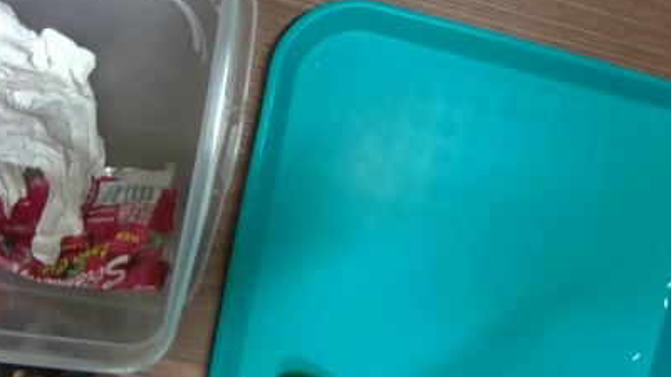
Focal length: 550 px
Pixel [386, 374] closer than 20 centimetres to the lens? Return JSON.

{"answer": false}

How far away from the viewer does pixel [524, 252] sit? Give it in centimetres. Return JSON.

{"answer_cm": 34}

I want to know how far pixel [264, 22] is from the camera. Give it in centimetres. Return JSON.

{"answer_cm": 31}

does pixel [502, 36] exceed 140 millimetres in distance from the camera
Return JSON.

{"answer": true}

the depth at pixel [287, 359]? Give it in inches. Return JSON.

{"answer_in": 13}

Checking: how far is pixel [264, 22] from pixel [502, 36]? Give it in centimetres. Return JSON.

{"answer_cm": 13}

